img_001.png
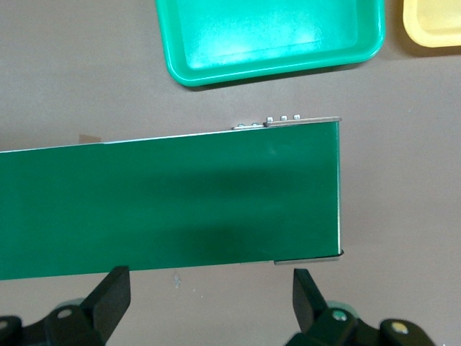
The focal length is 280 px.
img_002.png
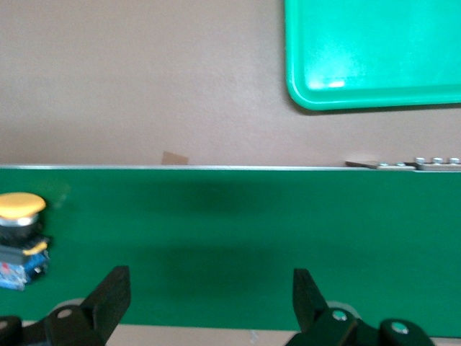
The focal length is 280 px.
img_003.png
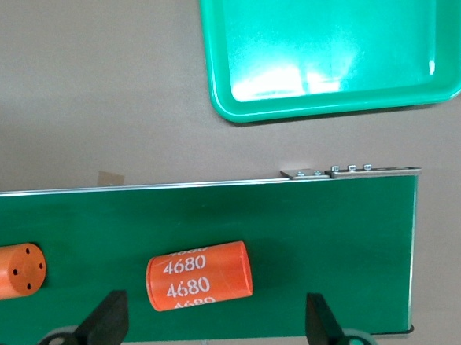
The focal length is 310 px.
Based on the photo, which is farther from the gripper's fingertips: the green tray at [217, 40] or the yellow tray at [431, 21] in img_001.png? The yellow tray
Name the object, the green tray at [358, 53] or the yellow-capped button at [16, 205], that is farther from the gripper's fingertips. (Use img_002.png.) The green tray
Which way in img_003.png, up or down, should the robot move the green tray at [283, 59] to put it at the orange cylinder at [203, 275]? Down
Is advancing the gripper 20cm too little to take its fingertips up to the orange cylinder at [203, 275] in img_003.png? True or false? False
